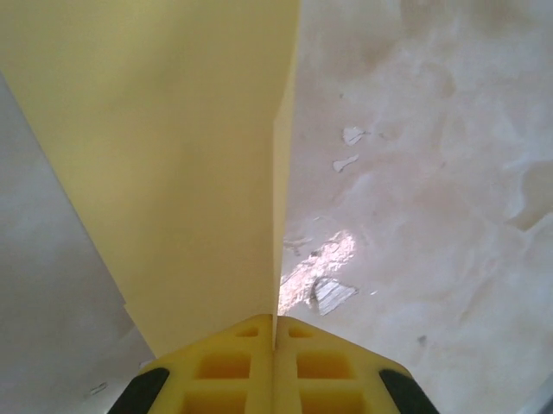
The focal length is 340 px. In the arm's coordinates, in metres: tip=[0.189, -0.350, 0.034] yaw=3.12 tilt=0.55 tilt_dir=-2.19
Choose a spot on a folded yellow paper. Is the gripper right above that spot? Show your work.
Folded yellow paper: pixel (173, 155)
Where the gripper would land: (253, 312)
Offset right in the image ≈ -0.026 m
Offset up in the image ≈ 0.050 m
Image right, in the arm's axes = (cos(yaw), sin(yaw)) = (cos(3.12), sin(3.12)) = (-1.000, 0.022)
Image up, in the arm's axes = (-sin(yaw), cos(yaw)) = (-0.022, -1.000)
Move = offset right × image right + offset up × image up = -0.026 × (-1.000, 0.022) + 0.050 × (-0.022, -1.000) = (0.025, -0.051) m
Target = tip + move = (0.189, -0.350) + (0.025, -0.051) = (0.214, -0.401) m
Distance to move = √(0.025² + (-0.051)²) = 0.057 m
Lined up (within 0.02 m)? 0.057 ≥ 0.02, so no
